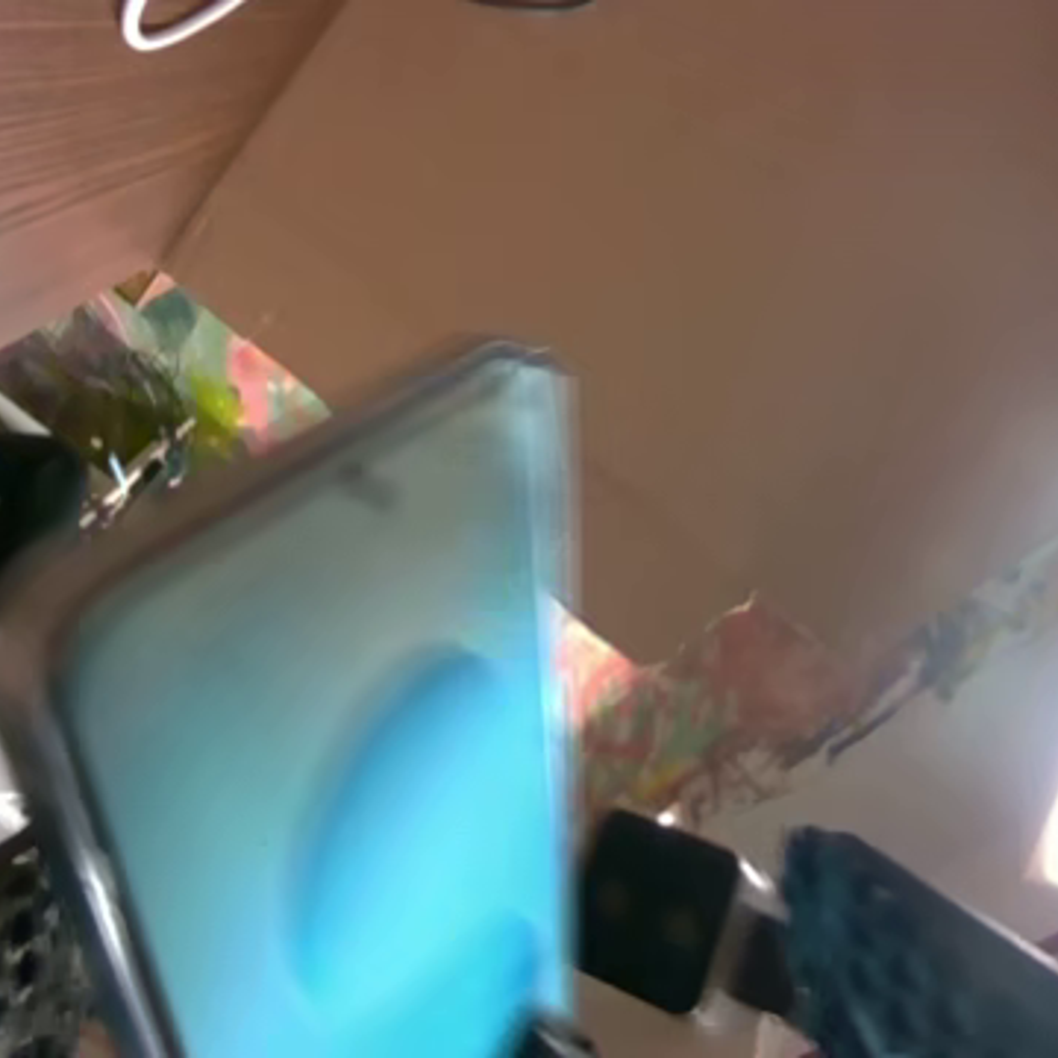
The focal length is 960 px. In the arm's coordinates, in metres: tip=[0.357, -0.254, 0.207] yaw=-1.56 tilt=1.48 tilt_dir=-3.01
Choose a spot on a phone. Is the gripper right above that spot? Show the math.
Phone: pixel (333, 897)
Going straight down, the gripper lands at: (287, 753)
Gap right in the picture: about -0.016 m, ignoring height (the point only appears right of the landing spot because of the viewpoint)
Gap up in the picture: about -0.008 m
Picture right, in the arm's axes = (cos(yaw), sin(yaw)) = (cos(-1.56), sin(-1.56)) = (0.011, -1.000)
Picture up, in the arm's axes = (-sin(yaw), cos(yaw)) = (1.000, 0.011)
Move = gap right * picture right + gap up * picture up = -0.016 * (0.011, -1.000) + (-0.008) * (1.000, 0.011) = (-0.008, 0.016) m
New position = tip + move = (0.357, -0.254) + (-0.008, 0.016) = (0.349, -0.238) m
Distance to move = sqrt((-0.008)^2 + 0.016^2) = 0.018 m
Lined up (within 0.02 m)? 0.018 < 0.02, so yes
